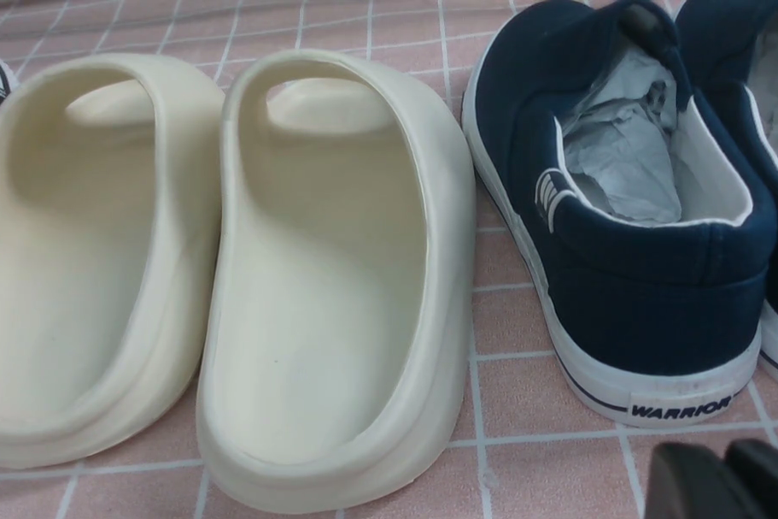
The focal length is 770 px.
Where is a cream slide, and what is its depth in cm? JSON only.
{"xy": [338, 327], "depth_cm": 29.5}
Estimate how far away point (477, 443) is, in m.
0.273
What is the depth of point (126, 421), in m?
0.275
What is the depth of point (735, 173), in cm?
24.2
